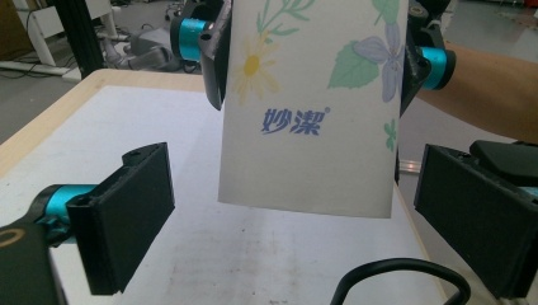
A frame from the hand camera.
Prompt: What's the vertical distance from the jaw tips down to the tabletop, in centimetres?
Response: The tips are 18.8 cm up.

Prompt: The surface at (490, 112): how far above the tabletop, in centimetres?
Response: It's 14.7 cm up.

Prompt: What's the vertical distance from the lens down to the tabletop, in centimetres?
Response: The camera is at 26.3 cm.

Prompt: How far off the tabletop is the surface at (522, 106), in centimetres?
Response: Its height is 15.6 cm.

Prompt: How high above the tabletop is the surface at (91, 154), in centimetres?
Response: It's 0.0 cm up.

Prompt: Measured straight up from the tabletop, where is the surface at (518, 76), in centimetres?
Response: Its height is 17.8 cm.

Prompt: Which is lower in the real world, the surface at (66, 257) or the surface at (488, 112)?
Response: The surface at (66, 257) is lower.

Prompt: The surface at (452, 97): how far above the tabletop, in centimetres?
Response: Its height is 15.6 cm.

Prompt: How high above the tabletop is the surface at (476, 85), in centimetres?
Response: It's 17.0 cm up.

